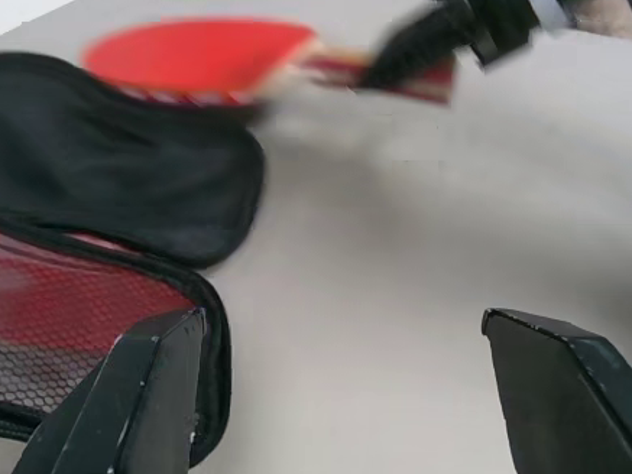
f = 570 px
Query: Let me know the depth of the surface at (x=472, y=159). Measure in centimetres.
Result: The surface at (x=472, y=159) sits about 41.4 centimetres away.
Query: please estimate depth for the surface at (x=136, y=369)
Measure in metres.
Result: Approximately 0.070 metres.
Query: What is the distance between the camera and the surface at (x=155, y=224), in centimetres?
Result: It's about 30.7 centimetres away.
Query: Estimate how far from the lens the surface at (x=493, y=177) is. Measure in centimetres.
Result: Maybe 39.8 centimetres.
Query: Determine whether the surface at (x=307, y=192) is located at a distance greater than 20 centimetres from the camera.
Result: yes
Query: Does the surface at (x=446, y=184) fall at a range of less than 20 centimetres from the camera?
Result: no
